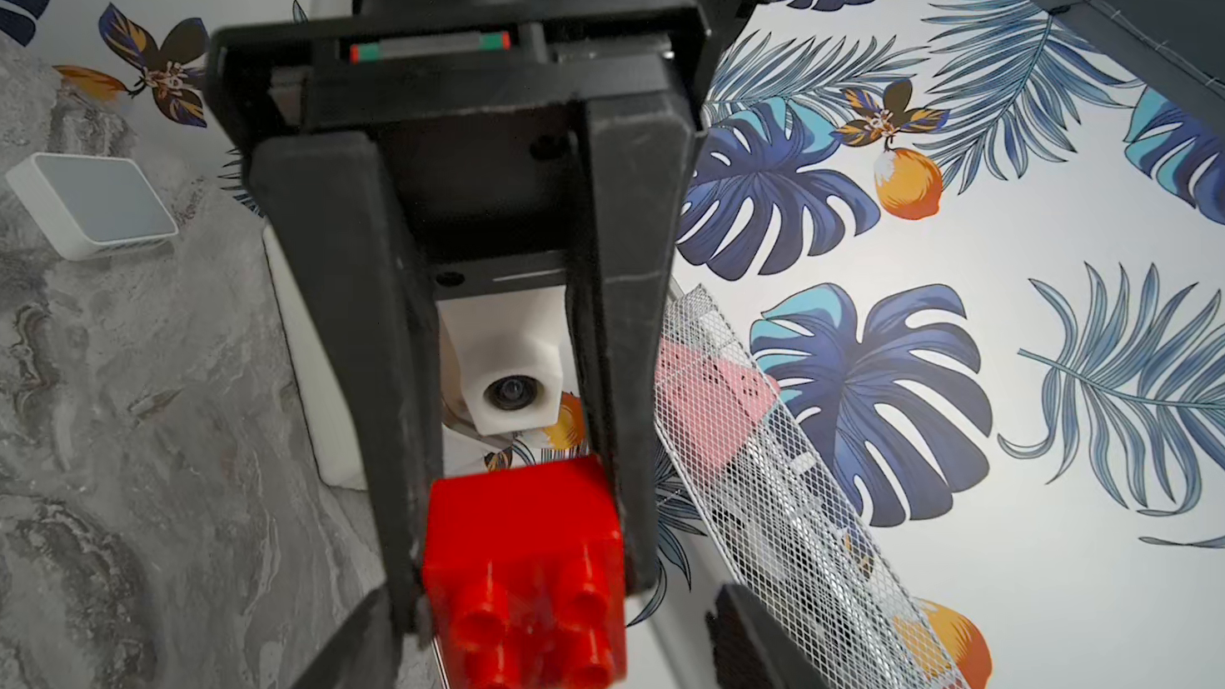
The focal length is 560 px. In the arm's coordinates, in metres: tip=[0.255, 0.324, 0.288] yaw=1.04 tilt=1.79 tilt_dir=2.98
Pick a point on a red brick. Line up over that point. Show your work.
Red brick: at (524, 572)
Where the gripper would land: (568, 619)
Gap right in the picture ≈ -0.010 m
Gap up in the picture ≈ 0.000 m
Picture right, in the arm's axes = (cos(yaw), sin(yaw)) = (cos(1.04), sin(1.04)) = (0.506, 0.862)
Picture up, in the arm's axes = (-sin(yaw), cos(yaw)) = (-0.862, 0.506)
Move = gap right · picture right + gap up · picture up = -0.010 · (0.506, 0.862) + 0.000 · (-0.862, 0.506) = (-0.005, -0.009) m
Target = tip + move = (0.255, 0.324) + (-0.005, -0.009) = (0.250, 0.315) m
Length of the move = √((-0.005)² + (-0.009)²) = 0.010 m
Already lined up (within 0.02 m)? 0.010 < 0.02, so yes
